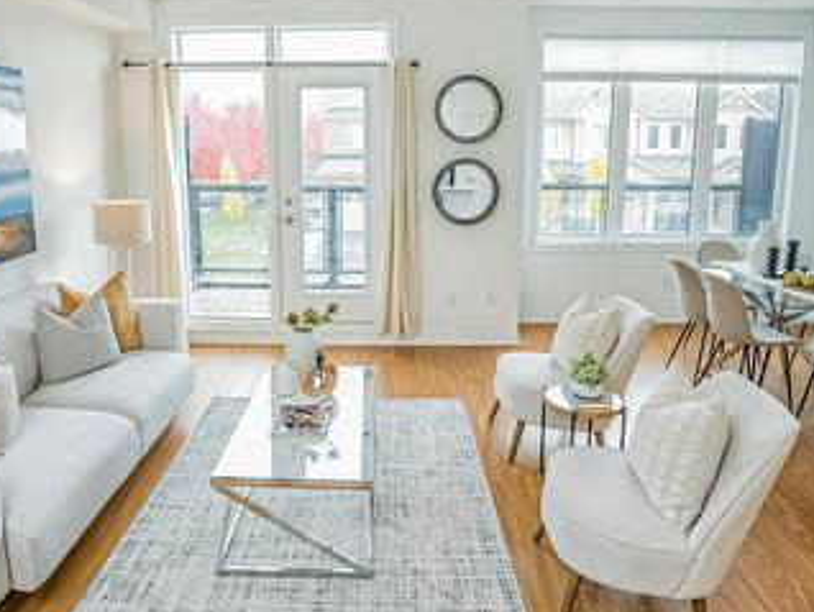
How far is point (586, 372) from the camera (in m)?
2.793
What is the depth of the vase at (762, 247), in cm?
441.0
